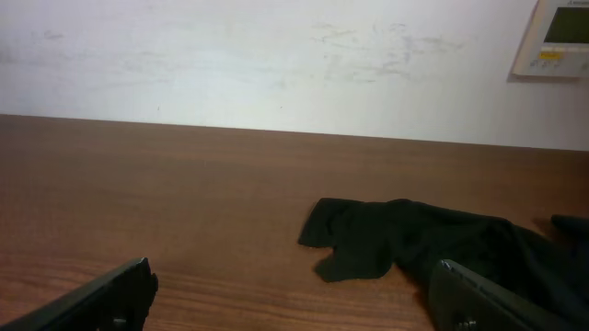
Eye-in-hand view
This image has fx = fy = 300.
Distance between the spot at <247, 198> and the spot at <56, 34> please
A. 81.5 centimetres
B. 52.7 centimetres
B. 52.7 centimetres

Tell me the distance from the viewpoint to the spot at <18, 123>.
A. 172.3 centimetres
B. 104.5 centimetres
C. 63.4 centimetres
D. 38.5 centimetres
C. 63.4 centimetres

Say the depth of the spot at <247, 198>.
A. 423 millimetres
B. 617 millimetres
A. 423 millimetres

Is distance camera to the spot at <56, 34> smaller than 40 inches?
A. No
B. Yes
B. Yes

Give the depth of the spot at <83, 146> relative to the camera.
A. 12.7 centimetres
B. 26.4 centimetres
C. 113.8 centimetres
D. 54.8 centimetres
D. 54.8 centimetres

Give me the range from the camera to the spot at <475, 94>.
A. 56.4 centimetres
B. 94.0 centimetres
A. 56.4 centimetres

